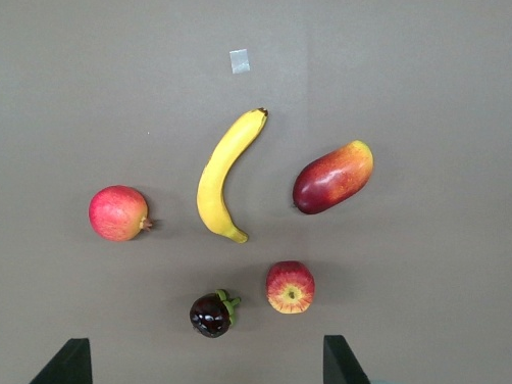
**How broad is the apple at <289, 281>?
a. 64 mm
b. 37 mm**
a.

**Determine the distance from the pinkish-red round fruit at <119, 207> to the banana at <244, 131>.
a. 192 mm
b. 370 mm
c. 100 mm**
a.

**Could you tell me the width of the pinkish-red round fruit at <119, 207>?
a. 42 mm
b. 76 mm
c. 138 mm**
b.

